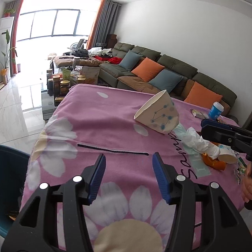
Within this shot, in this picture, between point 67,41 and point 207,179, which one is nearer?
point 207,179

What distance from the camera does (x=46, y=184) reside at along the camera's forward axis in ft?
0.210

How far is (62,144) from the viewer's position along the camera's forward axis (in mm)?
167

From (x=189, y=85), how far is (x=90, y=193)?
1.574m

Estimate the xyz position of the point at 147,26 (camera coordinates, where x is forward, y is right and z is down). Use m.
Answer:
(1.766, 0.420, -2.039)

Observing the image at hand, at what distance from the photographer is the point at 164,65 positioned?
156.1 cm

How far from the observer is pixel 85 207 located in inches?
4.36

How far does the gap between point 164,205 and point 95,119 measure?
186 millimetres

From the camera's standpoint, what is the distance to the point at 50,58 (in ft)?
9.167

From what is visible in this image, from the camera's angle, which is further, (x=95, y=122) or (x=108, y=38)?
(x=108, y=38)

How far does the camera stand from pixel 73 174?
13.9cm

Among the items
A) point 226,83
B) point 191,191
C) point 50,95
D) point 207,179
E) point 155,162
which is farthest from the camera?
point 226,83

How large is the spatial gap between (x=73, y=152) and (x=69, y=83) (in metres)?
0.848

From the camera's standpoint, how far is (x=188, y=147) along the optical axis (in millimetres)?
243

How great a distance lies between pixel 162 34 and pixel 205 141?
2.203 meters

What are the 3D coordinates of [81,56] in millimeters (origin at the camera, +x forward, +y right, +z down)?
(2072, -946, -1472)

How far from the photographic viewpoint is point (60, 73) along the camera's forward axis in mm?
912
